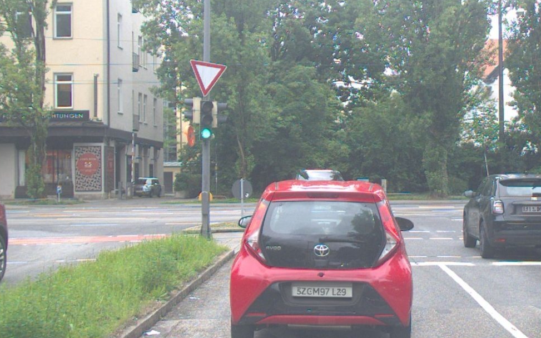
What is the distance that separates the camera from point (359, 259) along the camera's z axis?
745cm

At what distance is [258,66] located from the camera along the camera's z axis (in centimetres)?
5136

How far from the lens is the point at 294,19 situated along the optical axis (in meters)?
72.7

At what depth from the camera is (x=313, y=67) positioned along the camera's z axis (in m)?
65.4

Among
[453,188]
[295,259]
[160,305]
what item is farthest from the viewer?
[453,188]

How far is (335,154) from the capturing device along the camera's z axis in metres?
58.8

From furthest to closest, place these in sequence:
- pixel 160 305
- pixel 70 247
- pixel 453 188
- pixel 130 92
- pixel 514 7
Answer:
pixel 130 92, pixel 453 188, pixel 514 7, pixel 70 247, pixel 160 305

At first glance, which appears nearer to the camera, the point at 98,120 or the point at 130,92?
the point at 98,120

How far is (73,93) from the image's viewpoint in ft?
196

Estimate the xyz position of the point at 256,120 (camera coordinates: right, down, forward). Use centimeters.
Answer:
(-78, -261, 5122)

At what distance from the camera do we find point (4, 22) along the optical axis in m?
60.1

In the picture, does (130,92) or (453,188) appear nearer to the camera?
(453,188)

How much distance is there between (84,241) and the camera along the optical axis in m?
22.1

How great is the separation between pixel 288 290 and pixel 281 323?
261 millimetres

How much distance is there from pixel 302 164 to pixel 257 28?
1001cm

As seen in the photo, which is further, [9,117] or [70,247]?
[9,117]

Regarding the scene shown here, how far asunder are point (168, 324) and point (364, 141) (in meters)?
49.9

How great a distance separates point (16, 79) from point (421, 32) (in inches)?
886

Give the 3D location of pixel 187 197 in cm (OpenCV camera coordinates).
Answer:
(-547, 178, 6006)

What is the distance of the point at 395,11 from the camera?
47188 millimetres

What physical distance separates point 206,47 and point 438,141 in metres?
14.2

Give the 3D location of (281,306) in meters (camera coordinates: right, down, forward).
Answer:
(0.09, 1.09, 7.52)

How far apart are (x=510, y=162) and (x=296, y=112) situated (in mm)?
14261
